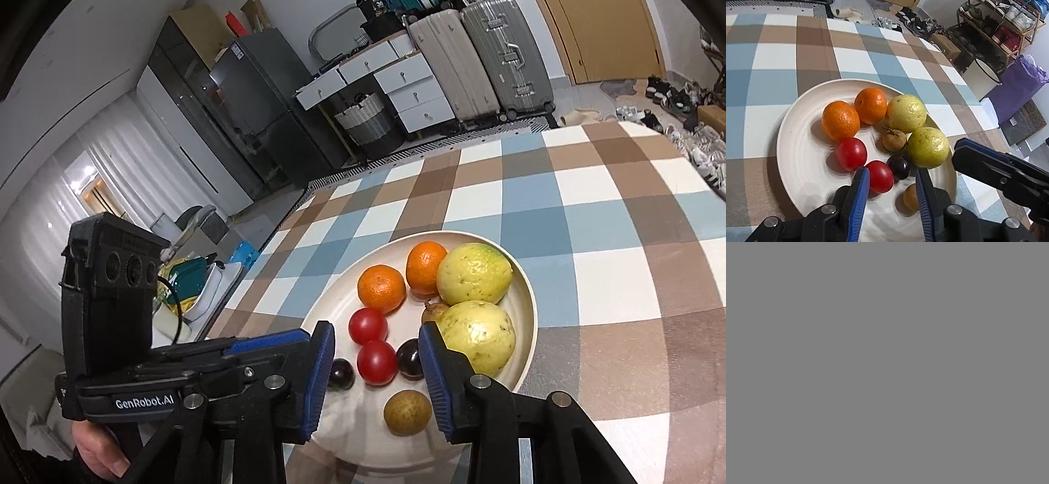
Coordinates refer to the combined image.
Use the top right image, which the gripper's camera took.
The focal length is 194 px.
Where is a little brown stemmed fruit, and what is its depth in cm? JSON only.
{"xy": [894, 140], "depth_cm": 26.5}
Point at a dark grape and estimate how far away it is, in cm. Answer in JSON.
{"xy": [898, 167], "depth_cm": 24.4}
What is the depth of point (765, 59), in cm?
27.3
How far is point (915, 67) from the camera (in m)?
0.474
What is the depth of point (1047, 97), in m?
1.453
